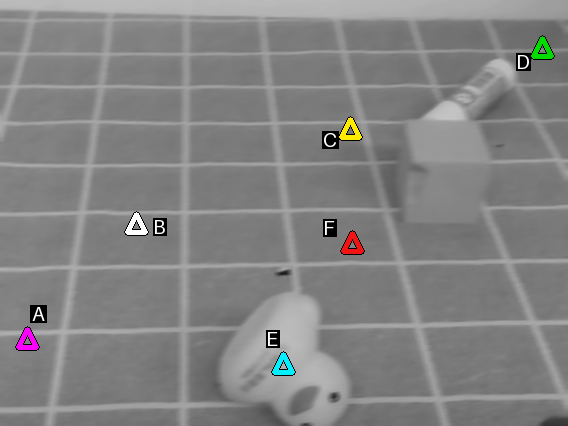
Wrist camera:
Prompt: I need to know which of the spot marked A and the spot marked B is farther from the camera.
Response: spot marked B

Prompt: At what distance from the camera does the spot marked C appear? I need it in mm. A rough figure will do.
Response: 498

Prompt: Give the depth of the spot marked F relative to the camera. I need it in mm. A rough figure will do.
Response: 417

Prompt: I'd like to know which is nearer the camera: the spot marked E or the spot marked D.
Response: spot marked E

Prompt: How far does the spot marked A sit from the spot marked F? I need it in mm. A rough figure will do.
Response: 154

